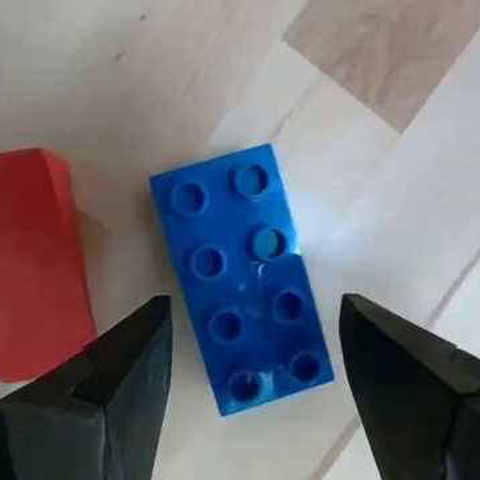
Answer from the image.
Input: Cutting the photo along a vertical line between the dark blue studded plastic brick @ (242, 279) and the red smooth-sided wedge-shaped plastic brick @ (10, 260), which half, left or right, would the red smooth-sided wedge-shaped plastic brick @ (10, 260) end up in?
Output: left
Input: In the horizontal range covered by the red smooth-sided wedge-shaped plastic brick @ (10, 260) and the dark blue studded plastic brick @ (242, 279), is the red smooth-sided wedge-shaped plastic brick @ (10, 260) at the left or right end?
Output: left
